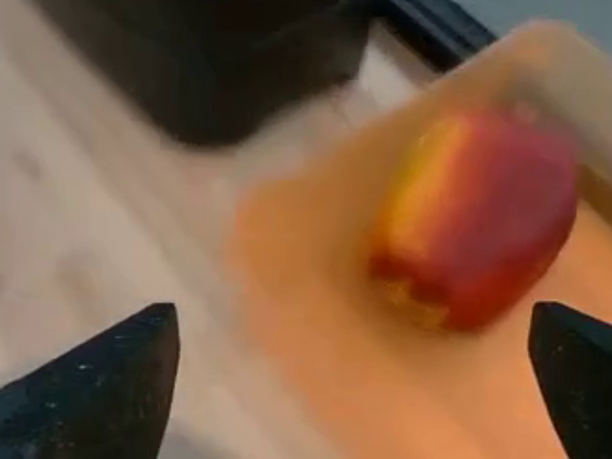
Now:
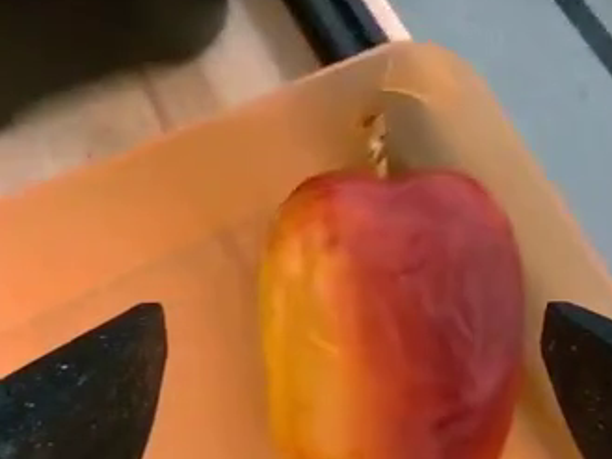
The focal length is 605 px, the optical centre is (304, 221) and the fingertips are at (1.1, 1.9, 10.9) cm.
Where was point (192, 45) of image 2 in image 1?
[352, 70]
